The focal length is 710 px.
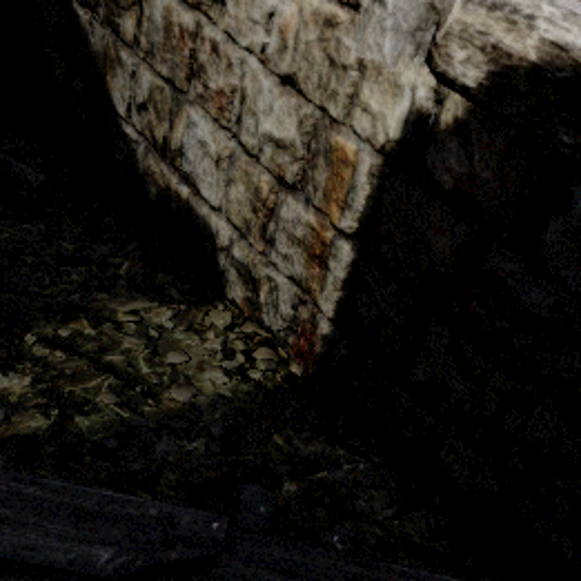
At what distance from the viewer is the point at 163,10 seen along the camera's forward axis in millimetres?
4677

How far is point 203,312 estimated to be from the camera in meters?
4.54

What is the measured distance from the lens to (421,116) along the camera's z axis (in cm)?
319

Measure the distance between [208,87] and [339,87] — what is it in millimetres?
1128

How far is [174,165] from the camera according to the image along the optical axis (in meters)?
4.87

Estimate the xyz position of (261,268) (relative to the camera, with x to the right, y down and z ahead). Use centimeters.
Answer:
(-15, -11, 432)

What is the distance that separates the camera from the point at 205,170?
459 centimetres

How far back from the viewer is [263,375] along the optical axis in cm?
405

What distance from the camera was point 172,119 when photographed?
4.80m

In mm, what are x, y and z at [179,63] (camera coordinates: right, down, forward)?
(-624, -1322, 4633)

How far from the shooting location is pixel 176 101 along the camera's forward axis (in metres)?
4.72

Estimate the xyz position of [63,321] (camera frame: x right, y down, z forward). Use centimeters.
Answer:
(-122, 20, 416)

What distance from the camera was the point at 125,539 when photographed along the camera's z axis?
8.57 ft
